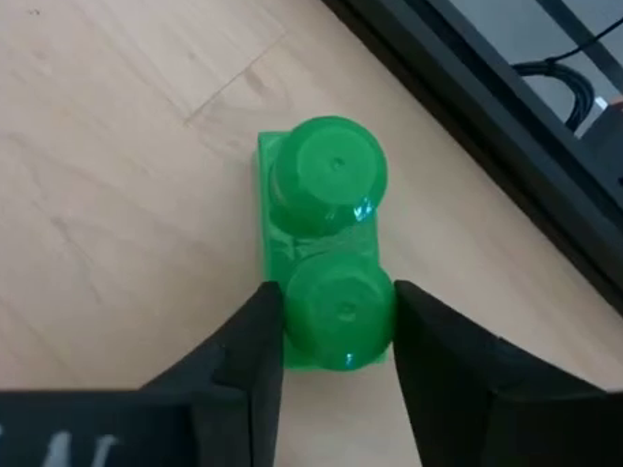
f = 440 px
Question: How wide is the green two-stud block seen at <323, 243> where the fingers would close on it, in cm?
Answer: Around 2.8 cm.

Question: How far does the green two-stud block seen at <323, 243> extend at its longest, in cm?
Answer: Around 5.4 cm.

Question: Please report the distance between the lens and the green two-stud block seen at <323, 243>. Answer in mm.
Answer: Around 103 mm.

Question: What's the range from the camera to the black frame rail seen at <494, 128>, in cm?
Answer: Around 12.6 cm.

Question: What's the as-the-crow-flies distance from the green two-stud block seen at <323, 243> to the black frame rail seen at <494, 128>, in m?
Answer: Around 0.064 m.

